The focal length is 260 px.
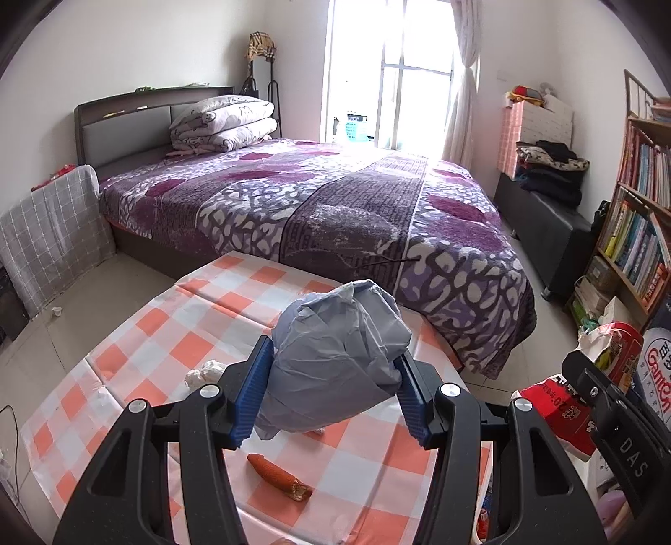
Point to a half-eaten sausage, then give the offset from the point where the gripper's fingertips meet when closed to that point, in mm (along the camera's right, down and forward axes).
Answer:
(279, 476), offset (-53, 174, 77)

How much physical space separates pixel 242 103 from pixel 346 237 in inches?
63.88

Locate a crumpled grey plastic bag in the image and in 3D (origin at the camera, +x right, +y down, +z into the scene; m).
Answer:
(340, 352), at (0.004, 0.029, 0.096)

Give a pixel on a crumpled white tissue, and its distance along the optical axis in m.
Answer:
(206,373), 0.283 m

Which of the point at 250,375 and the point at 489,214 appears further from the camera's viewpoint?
the point at 489,214

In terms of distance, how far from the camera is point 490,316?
417 mm

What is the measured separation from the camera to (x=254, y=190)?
2.248 ft

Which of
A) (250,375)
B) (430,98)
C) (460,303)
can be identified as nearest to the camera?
(250,375)

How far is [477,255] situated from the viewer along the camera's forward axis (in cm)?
45.8

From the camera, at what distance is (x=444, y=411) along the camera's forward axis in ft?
0.216

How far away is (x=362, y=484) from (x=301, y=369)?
229 millimetres

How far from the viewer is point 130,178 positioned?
38.05 inches

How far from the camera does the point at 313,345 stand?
0.101m

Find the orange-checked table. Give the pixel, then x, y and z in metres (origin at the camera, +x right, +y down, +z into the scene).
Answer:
[168, 348], at (-0.258, 0.113, 0.342)

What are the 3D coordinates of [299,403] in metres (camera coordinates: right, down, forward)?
(-0.013, 0.053, 0.099)

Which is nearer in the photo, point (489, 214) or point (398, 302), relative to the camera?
point (398, 302)

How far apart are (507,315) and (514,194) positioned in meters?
1.594

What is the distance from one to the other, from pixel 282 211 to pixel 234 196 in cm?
18.8

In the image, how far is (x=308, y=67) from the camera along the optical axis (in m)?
1.951

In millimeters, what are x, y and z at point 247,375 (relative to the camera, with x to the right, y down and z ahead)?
(-30, 35, 84)

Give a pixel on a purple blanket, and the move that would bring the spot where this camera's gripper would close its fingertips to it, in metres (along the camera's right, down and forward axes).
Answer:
(336, 210), offset (0.013, -0.189, 0.449)

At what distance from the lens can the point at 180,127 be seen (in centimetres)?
132.8
